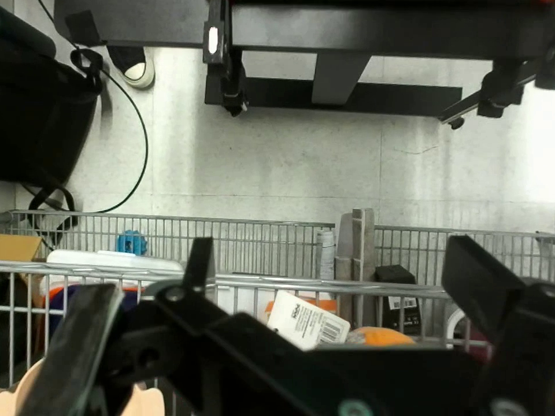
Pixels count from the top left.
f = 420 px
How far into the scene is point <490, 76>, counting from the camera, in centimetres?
40.6 centimetres.
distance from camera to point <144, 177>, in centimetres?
114.2 centimetres.
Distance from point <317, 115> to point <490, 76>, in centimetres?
72.2 centimetres.
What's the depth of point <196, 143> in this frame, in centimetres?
113.1 centimetres.
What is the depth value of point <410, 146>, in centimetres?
110.3 centimetres.
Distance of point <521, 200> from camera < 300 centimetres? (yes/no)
Yes.
